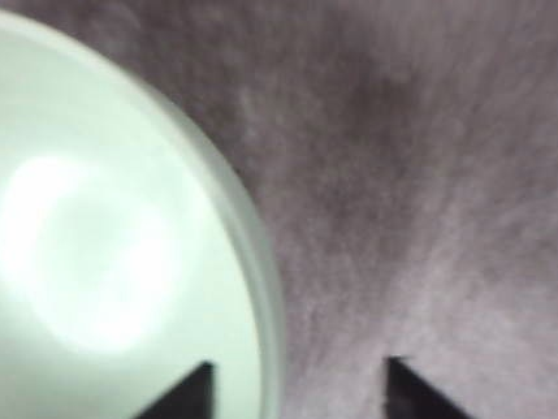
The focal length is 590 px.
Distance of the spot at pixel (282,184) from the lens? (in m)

0.156 m

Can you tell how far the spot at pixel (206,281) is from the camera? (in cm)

15.6 cm

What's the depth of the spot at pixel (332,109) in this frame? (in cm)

15.0 cm

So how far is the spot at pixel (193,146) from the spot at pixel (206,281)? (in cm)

5.0 cm

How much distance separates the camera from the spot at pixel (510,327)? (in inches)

5.7 in

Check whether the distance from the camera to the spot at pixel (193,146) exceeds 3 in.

Yes

